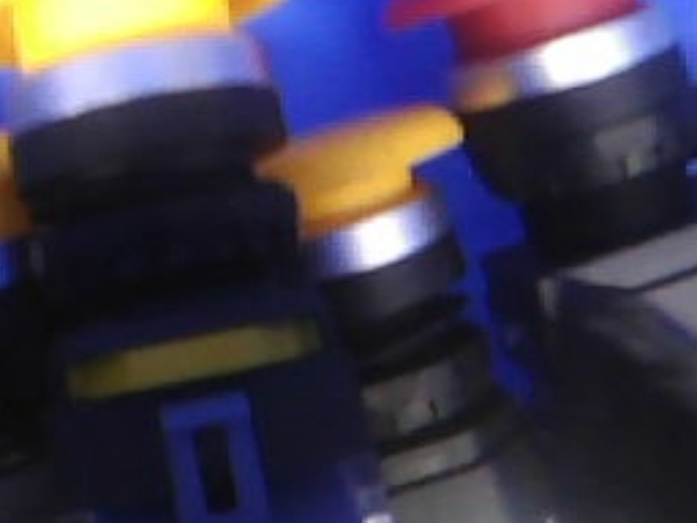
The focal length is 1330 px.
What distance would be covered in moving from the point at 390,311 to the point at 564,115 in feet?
0.104

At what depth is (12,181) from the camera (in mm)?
151

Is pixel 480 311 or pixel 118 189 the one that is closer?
pixel 118 189

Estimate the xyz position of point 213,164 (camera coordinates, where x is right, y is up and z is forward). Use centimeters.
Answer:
(-1.3, 0.9, 13.2)

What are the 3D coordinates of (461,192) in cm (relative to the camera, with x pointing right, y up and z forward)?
(1.5, 1.0, 18.7)

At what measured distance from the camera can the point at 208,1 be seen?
13.4 cm

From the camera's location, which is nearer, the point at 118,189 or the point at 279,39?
the point at 118,189

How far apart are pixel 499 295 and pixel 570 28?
0.037 m

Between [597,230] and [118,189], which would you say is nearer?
[118,189]

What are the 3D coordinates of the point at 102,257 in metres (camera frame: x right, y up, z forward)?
(-0.023, 0.000, 0.126)

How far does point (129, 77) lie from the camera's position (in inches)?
5.15

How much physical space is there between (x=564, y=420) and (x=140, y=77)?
5.2cm

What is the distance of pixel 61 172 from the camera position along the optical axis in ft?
0.433

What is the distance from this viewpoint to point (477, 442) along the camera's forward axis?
0.166 meters

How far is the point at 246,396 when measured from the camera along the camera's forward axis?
0.126 m

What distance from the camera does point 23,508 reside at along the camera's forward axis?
15.5 cm

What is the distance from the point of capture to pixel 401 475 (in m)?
0.164

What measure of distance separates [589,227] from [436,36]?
1.47 inches

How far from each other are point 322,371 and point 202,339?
13 mm

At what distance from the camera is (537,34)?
0.163 meters

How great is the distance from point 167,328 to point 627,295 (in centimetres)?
4.0
